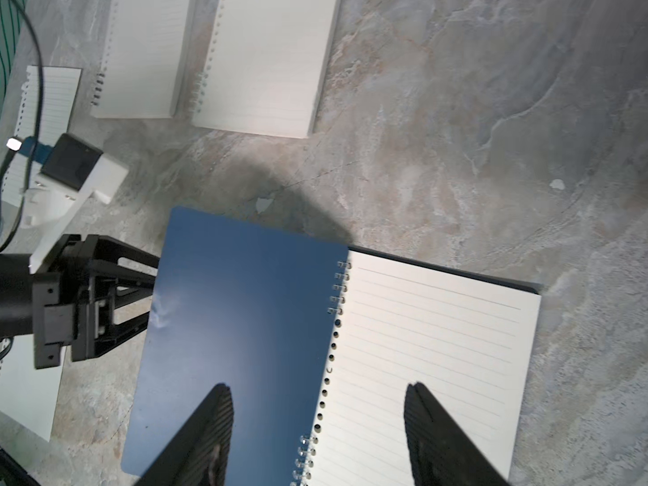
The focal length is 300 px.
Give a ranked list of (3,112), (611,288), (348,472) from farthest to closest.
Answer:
(3,112), (348,472), (611,288)

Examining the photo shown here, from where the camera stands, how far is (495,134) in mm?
243

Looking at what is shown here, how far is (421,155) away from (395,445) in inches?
8.82

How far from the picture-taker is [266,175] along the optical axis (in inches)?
12.04

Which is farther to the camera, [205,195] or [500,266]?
[205,195]

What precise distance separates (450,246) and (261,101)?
22.5cm

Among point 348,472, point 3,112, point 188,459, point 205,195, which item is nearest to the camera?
point 188,459

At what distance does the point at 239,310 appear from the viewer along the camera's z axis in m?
0.250

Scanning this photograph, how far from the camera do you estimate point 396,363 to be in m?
0.257

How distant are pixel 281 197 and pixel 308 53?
13.8cm

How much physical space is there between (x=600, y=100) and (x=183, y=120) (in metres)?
0.388

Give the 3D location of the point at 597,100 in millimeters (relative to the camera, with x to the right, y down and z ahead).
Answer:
(197, -97, 224)

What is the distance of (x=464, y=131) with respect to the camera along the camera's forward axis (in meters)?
0.250

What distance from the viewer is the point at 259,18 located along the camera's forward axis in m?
0.318

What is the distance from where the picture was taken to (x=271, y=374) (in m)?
0.255

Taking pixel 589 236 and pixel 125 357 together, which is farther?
pixel 125 357

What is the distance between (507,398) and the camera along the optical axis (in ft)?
0.762

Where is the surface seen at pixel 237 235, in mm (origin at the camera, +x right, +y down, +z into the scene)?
(-73, -6, 251)

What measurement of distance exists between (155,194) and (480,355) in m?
0.365

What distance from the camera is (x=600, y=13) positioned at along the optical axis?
0.741 ft

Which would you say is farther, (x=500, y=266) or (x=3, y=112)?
(x=3, y=112)

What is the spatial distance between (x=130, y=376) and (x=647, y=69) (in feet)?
1.758

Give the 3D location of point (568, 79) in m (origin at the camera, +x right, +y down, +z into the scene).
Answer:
(0.182, -0.115, 0.230)
